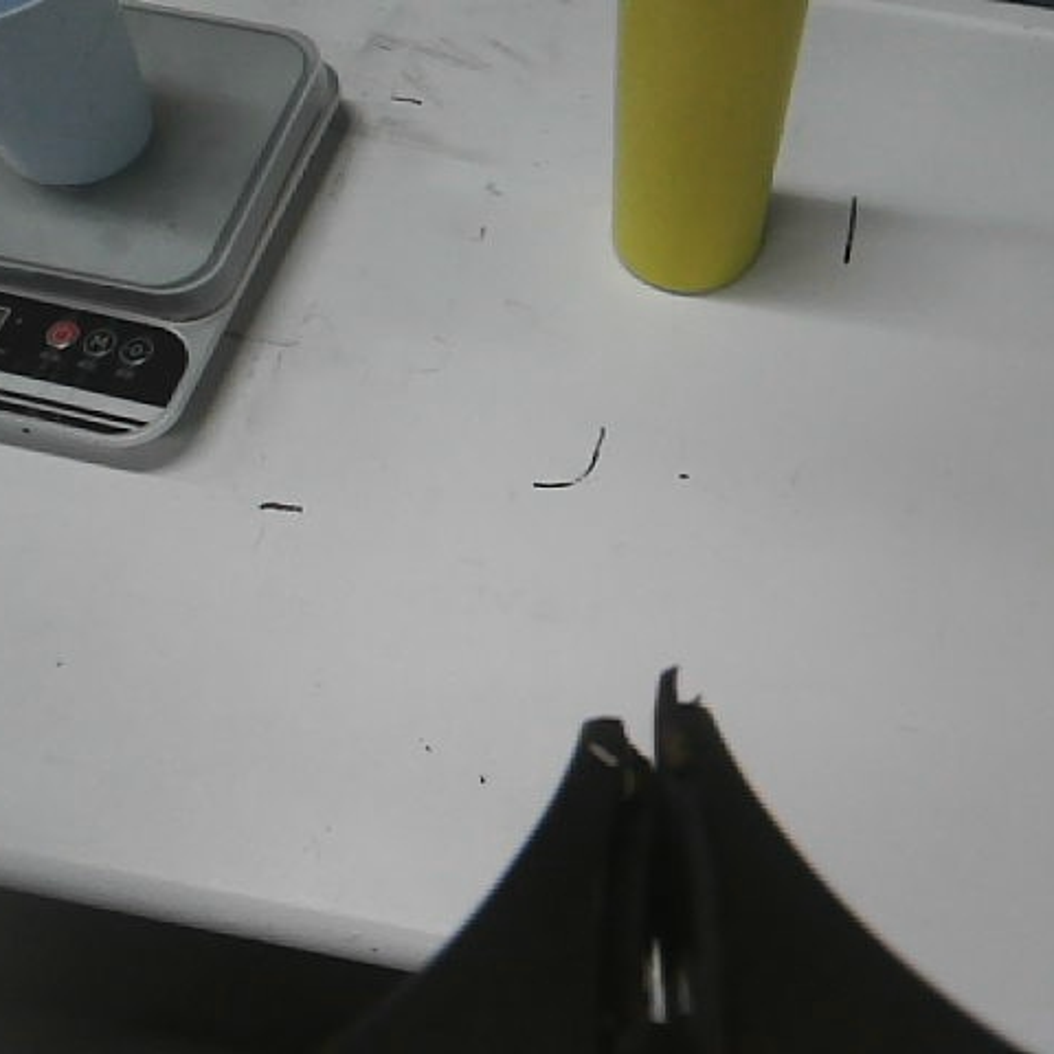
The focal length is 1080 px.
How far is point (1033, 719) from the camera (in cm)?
36.9
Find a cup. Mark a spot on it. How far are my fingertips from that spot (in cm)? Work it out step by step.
Where the fingertips would meet: pixel (657, 798), depth ≈ 11.7 cm
Cup: pixel (708, 66), depth ≈ 33.1 cm
Ahead = object depth − fingertip depth = 33.1 − 11.7 = 21.4 cm
Right of the fingertips ≈ 2.1 cm
Down from the fingertips ≈ -16.4 cm
Straight-line distance = √(ahead² + right² + down²) = √(21.4² + 2.1² + (-16.4)²) = 27.0 cm
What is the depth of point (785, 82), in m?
0.359
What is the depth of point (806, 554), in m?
0.398
